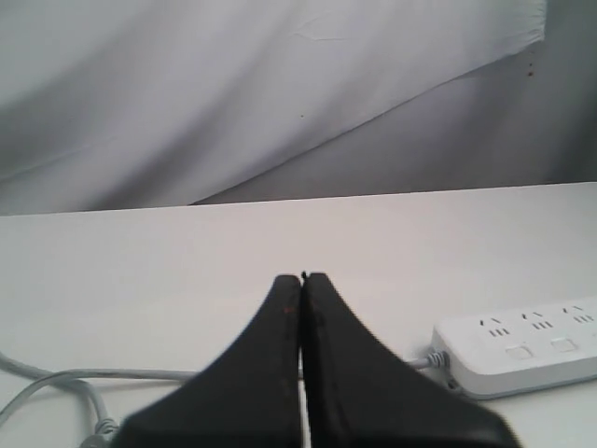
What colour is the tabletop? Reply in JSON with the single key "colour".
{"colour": "white"}

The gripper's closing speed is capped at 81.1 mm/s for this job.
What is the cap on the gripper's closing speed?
The gripper's closing speed is capped at 81.1 mm/s.

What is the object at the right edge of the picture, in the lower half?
It is a power strip.

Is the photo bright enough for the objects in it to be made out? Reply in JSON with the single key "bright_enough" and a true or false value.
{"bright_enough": true}

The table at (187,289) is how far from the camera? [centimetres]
48.6 cm

